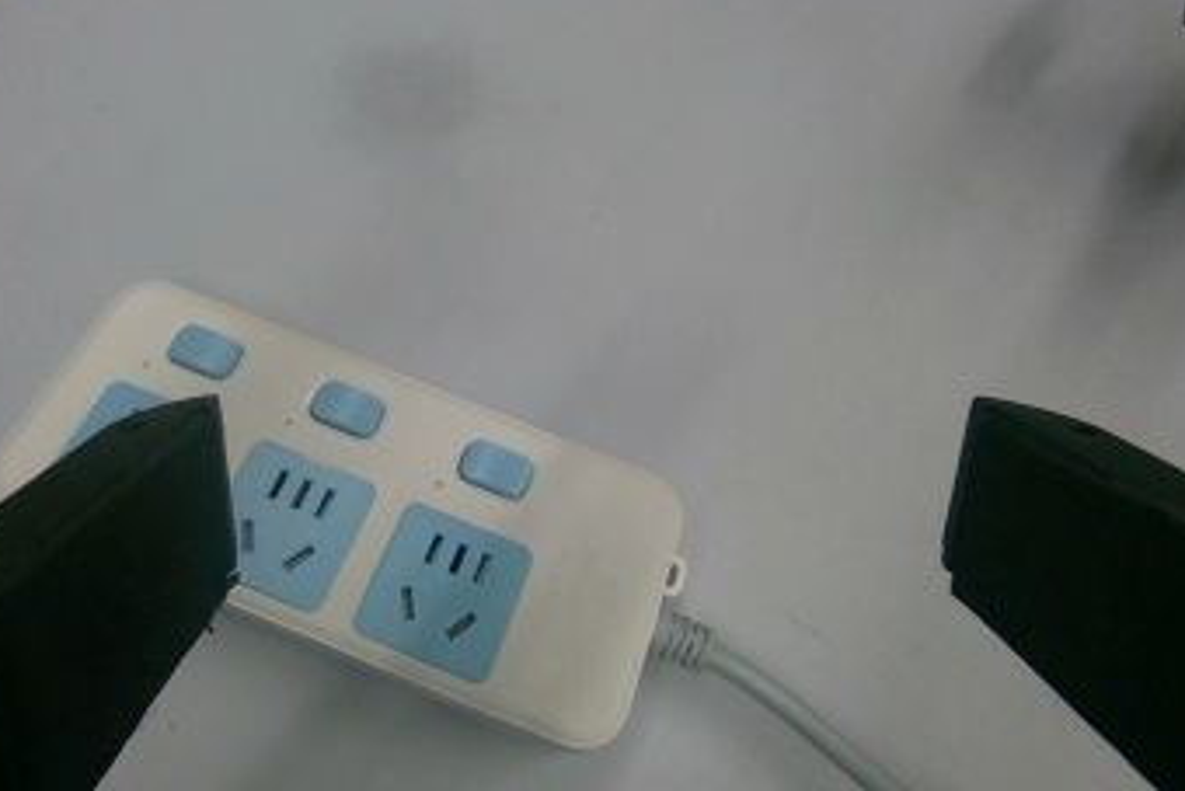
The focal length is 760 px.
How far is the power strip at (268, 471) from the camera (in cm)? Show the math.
Physical size ≈ 16.5 cm
Edge pixels: (53, 383), (652, 630)
Size in the image = √((652 − 53)² + (630 − 383)²) = 648 px
Distance from the camera = focal length × physical size ÷ size in the image = 760 × 16.5 ÷ 648 = 19.4 cm
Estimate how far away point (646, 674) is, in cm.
20.7
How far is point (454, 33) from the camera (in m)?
0.302
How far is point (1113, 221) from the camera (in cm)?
29.2
